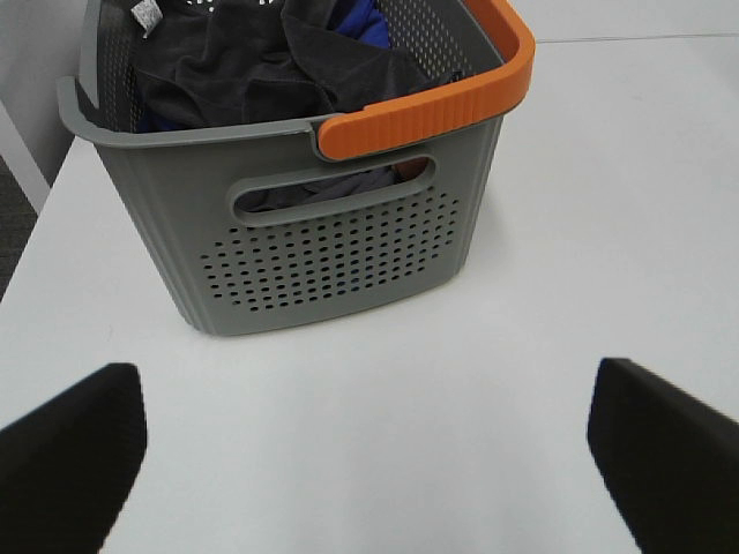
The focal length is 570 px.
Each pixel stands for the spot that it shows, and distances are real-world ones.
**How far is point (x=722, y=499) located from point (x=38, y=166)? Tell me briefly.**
Straight-line distance, point (x=722, y=499) to point (x=38, y=166): 62.6 cm.

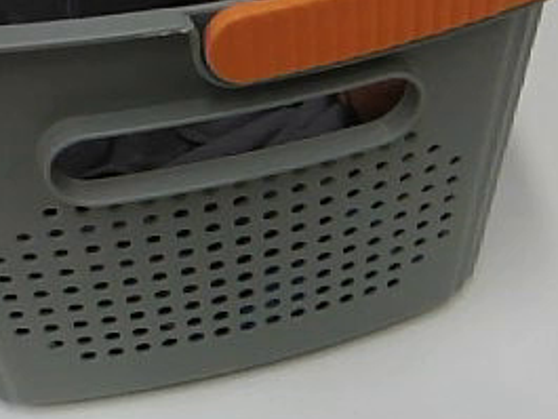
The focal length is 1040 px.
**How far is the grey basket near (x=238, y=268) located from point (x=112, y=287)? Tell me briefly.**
Straight-line distance, the grey basket near (x=238, y=268) to point (x=112, y=287): 4.5 cm.

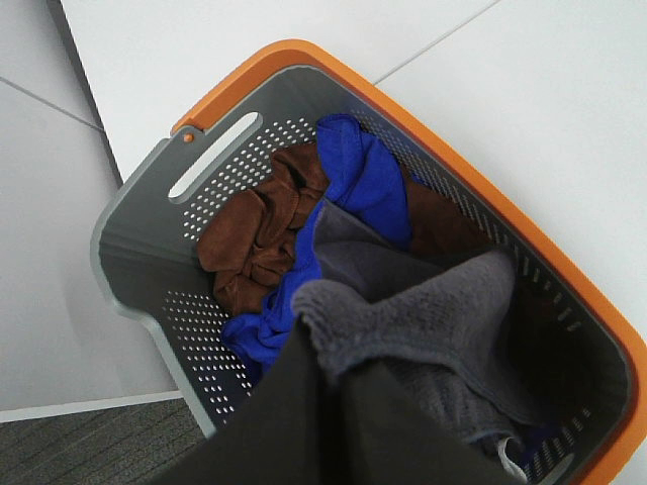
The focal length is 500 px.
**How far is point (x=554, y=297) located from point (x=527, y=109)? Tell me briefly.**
Straight-line distance, point (x=554, y=297) to point (x=527, y=109): 23.9 cm.

